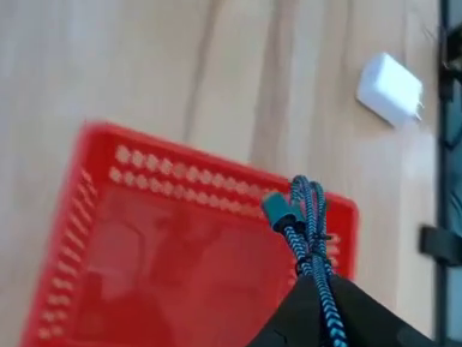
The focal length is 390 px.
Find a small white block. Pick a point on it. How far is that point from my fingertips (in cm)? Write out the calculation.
Where the fingertips would meet: pixel (317, 287), depth ≈ 11.0 cm
Small white block: pixel (389, 94), depth ≈ 30.6 cm
Ahead = object depth - fingertip depth = 30.6 - 11.0 = 19.6 cm
Right of the fingertips ≈ 7.5 cm
Down from the fingertips ≈ -11.8 cm
Total distance = √(ahead² + right² + down²) = √(19.6² + 7.5² + (-11.8)²) = 24.1 cm
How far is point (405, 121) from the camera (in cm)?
32.3
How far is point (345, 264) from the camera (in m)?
0.22
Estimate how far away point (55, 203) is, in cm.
20.2
